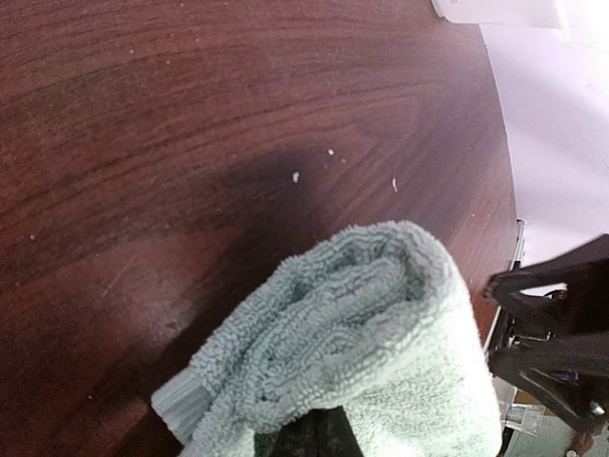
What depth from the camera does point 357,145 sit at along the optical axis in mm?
132

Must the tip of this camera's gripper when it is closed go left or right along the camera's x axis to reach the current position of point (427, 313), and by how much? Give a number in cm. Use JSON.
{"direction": "right", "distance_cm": 2.3}

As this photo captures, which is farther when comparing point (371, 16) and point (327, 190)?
point (371, 16)

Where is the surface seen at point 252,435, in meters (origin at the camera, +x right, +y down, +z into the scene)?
(-0.015, 0.049, 0.068)

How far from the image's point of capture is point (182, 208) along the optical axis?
0.078 m

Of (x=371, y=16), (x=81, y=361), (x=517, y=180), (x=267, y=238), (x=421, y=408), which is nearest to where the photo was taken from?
(x=81, y=361)

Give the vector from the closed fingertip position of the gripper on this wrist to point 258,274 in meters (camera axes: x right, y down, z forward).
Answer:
(-0.018, -0.042, 0.003)

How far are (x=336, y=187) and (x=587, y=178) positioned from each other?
559mm

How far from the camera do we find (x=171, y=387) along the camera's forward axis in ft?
0.235

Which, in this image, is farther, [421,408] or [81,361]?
[421,408]

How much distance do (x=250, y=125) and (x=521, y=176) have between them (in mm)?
554

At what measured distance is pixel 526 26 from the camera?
0.176m

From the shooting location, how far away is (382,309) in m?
0.071

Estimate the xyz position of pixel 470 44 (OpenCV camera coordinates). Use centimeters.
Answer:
(18.6, -22.8, 29.8)

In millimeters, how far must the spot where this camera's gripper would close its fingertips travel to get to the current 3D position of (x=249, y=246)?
54

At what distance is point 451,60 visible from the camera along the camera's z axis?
23.6cm

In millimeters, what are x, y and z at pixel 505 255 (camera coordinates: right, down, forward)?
(273, 25, 397)

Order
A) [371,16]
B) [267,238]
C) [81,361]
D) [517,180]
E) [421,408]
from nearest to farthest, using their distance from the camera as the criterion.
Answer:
[81,361], [421,408], [267,238], [371,16], [517,180]

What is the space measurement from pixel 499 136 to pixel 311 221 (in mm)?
386

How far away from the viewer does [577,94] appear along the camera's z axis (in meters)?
0.348

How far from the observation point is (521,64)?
368mm

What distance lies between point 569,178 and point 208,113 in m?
0.597

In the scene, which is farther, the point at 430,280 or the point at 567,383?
the point at 567,383

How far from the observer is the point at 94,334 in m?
0.061

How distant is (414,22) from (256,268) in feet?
0.663

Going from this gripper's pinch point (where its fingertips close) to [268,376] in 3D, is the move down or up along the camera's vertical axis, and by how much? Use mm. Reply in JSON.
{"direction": "up", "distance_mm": 20}

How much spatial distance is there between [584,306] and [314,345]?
0.527 ft
